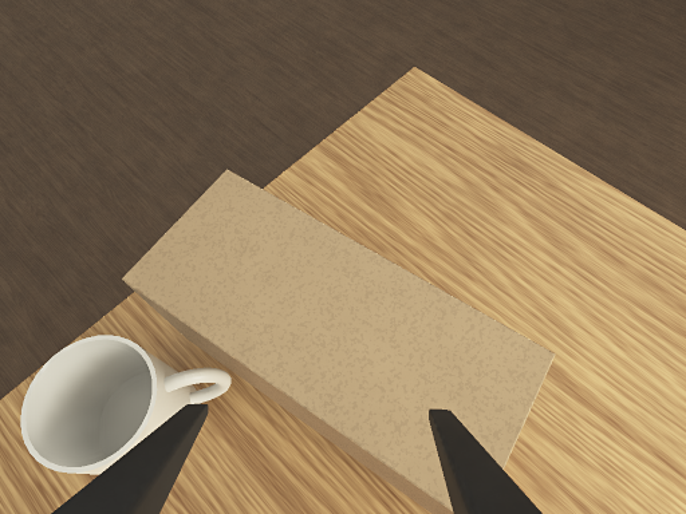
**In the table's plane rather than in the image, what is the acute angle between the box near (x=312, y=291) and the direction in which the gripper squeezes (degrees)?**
32 degrees.

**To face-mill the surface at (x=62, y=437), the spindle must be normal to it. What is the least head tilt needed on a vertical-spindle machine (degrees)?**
90 degrees.

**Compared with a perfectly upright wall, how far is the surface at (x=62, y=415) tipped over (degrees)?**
0 degrees.

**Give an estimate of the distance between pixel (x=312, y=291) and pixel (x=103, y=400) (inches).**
9 inches.

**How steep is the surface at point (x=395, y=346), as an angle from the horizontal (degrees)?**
0 degrees.

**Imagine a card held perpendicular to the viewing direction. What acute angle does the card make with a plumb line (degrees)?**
63 degrees.

